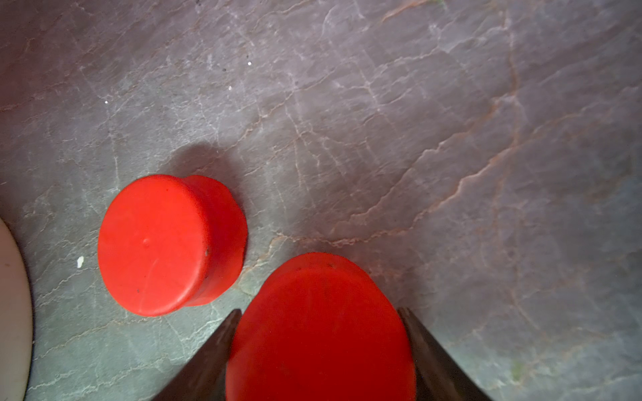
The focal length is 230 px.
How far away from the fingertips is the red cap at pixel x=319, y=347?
31 millimetres
